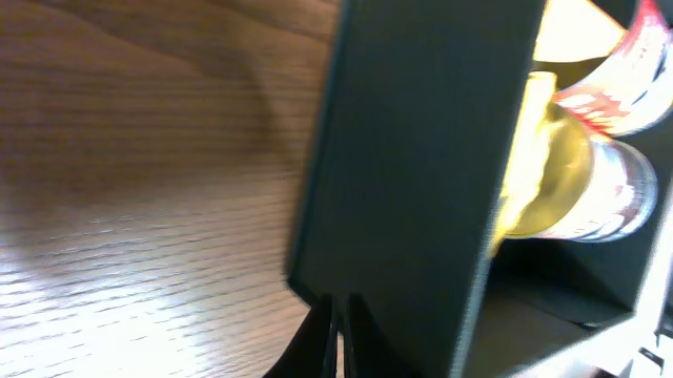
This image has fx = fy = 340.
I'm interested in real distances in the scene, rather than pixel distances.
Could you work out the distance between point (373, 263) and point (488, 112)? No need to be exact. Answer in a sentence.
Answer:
A straight line from point (373, 263) to point (488, 112) would be 0.05 meters long.
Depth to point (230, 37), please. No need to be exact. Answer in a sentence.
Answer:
Along the camera's viewing axis, point (230, 37) is 0.12 meters out.
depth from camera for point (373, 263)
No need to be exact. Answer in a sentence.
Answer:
The picture puts point (373, 263) at a depth of 0.10 meters.
